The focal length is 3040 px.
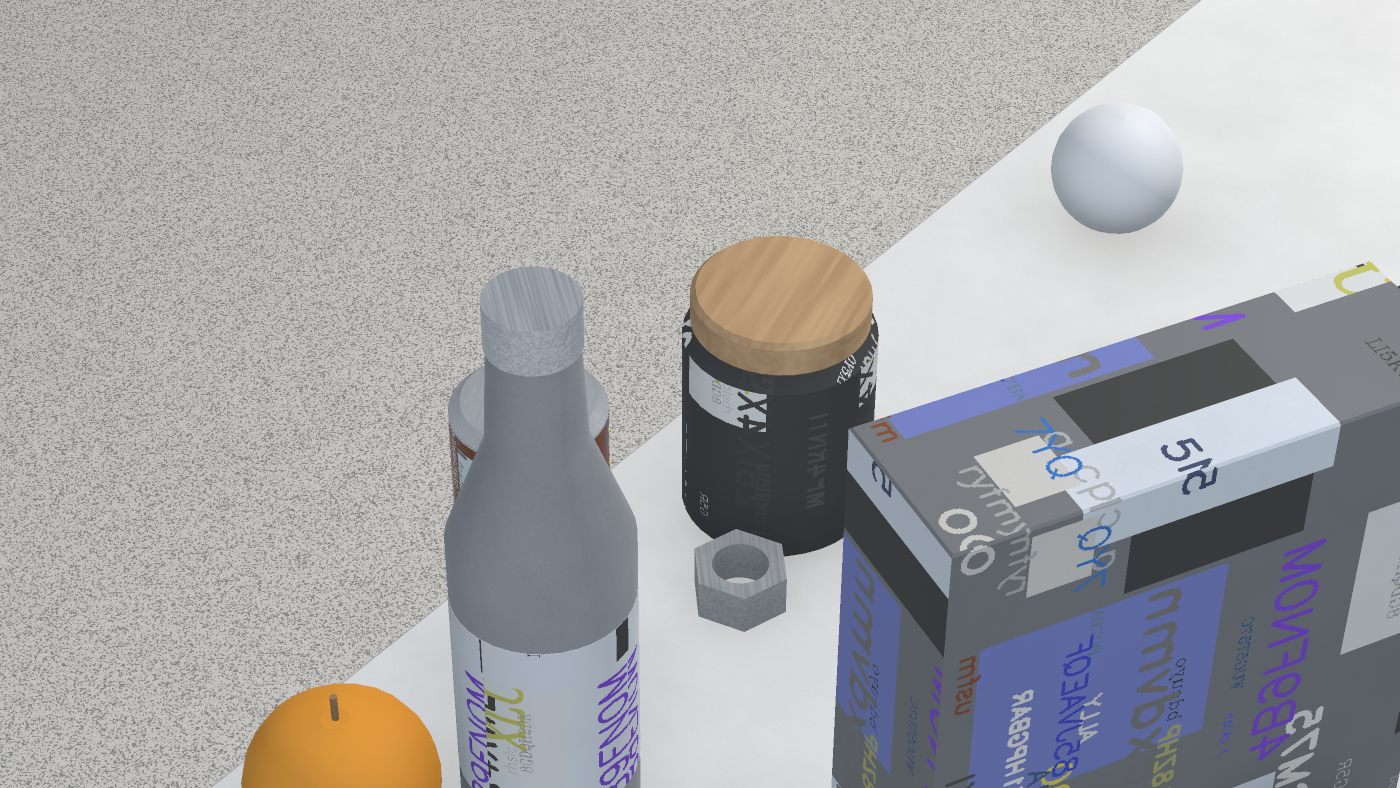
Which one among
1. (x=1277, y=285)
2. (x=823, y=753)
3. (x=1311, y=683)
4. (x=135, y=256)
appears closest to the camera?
(x=1311, y=683)

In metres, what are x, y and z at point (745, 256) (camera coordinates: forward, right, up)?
(1.102, 0.017, 0.050)

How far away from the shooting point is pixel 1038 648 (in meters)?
0.855

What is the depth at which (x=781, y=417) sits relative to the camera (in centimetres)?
108.1

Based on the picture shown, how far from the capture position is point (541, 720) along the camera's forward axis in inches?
37.49

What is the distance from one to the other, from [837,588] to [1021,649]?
272 millimetres

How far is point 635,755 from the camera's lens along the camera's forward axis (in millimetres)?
993

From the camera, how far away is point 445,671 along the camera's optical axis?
3.567ft

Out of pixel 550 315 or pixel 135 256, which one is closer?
pixel 550 315

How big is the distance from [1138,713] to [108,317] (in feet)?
4.675

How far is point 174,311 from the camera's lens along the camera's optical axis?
7.232 feet

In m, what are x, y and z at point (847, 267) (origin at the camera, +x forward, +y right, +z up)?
(1.098, 0.053, 0.046)

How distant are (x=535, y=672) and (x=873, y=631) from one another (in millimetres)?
118

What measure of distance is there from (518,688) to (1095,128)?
16.92 inches

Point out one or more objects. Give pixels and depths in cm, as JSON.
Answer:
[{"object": "ball", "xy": [1117, 168], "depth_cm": 124.7}, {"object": "jar", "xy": [775, 389], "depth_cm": 107.4}]

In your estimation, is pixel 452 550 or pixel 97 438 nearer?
pixel 452 550

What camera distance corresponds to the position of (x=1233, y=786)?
3.093ft

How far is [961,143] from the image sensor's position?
236.7cm
